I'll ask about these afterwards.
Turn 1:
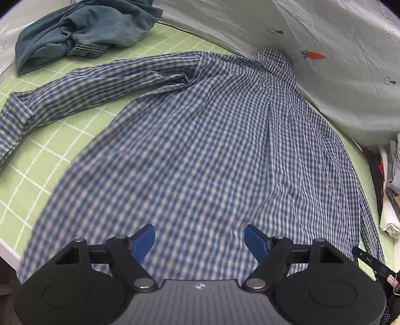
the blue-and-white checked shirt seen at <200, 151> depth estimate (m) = 0.27
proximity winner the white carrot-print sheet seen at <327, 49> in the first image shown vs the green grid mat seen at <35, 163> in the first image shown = green grid mat
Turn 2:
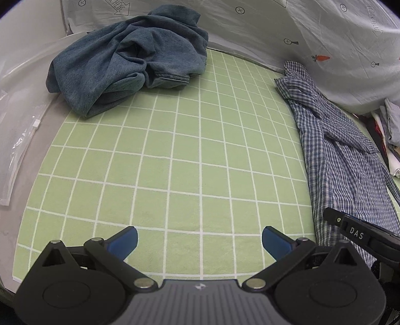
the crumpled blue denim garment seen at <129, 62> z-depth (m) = 0.28
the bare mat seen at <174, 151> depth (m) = 0.26
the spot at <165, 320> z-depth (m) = 0.04
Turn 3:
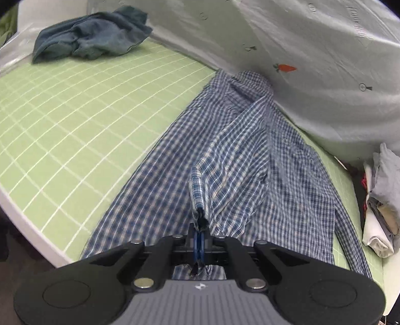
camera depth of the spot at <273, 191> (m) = 0.33
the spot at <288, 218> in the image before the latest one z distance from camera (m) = 0.24
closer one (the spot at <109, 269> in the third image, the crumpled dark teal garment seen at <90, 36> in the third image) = spot at <109, 269> in the third image
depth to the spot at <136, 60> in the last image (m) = 0.47
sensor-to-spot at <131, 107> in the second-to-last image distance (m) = 0.29
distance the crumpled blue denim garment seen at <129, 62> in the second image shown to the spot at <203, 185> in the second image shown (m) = 0.25
